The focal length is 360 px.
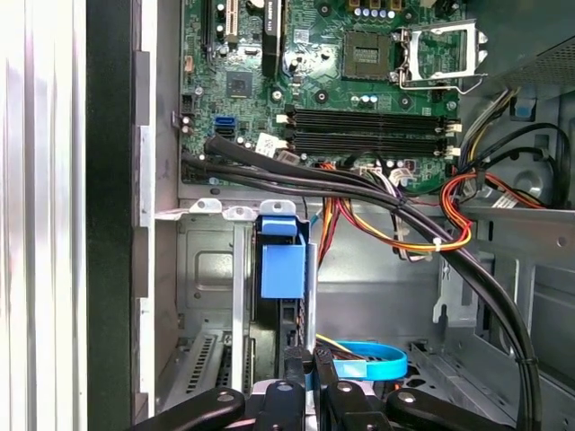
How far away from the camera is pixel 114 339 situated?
0.152 metres

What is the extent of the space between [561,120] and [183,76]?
0.352m

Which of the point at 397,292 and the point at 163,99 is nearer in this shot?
the point at 163,99

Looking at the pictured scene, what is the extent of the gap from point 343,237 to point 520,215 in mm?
145

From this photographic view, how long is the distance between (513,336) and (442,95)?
20.6 centimetres

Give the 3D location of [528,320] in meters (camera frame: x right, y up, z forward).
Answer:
(0.157, -0.066, 0.229)

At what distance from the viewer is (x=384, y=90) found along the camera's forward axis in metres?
0.314

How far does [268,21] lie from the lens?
235mm

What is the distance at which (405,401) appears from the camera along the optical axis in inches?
4.15

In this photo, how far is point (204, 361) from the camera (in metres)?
0.263

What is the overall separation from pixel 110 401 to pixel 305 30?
302 millimetres

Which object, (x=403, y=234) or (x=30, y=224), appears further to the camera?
(x=30, y=224)

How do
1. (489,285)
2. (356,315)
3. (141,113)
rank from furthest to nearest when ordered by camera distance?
1. (356,315)
2. (489,285)
3. (141,113)

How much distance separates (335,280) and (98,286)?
0.227 metres

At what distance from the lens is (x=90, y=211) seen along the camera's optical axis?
0.149 meters

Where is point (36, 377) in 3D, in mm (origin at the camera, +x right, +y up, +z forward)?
(-232, -146, 325)

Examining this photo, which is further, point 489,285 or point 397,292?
point 397,292

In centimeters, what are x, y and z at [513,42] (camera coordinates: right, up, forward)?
(16.8, 13.2, 26.2)

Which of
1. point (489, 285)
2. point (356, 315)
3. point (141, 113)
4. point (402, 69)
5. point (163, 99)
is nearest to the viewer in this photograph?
point (141, 113)

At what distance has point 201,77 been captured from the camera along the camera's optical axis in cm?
30.1

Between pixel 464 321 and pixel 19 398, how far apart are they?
0.401m

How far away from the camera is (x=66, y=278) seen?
319mm

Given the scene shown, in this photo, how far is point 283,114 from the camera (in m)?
0.307
